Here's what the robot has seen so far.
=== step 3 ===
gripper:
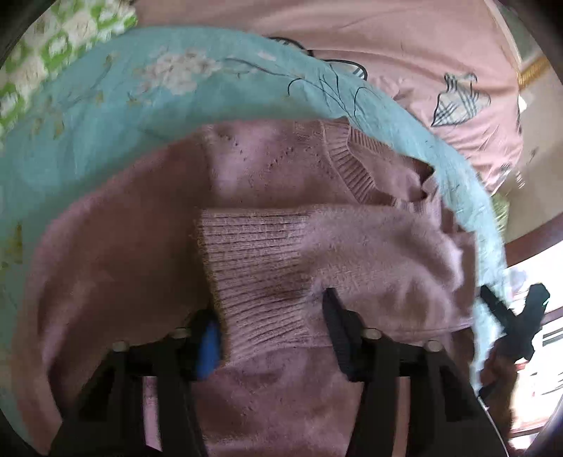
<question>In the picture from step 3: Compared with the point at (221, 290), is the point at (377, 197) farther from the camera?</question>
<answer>yes</answer>
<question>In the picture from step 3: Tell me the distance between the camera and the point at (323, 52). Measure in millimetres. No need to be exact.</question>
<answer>221</answer>
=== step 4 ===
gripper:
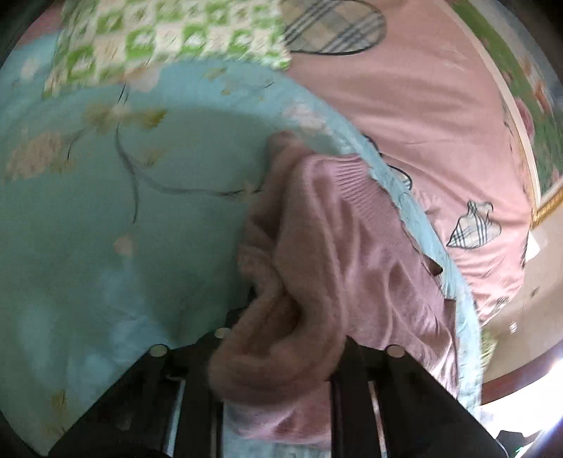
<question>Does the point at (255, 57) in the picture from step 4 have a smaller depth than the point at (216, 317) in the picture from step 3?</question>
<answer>no</answer>
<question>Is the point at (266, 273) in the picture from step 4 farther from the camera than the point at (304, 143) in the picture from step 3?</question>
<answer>no</answer>
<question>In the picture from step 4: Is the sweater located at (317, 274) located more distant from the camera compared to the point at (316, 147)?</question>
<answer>no</answer>
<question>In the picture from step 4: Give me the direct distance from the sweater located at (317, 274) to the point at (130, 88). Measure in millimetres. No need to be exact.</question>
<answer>220</answer>
